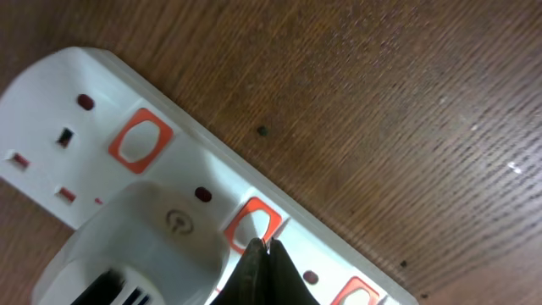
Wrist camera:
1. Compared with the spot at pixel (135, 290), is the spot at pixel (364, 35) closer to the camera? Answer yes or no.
No
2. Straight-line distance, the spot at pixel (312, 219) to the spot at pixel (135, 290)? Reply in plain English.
It's about 2.9 inches.
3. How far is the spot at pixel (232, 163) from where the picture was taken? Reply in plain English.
The spot at pixel (232, 163) sits about 4.3 inches away.
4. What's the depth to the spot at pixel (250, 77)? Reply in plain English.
Roughly 4.8 inches.
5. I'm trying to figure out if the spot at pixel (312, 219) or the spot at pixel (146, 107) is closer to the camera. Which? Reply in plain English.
Pretty sure it's the spot at pixel (146, 107).
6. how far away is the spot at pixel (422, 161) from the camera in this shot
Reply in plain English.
The spot at pixel (422, 161) sits about 4.8 inches away.
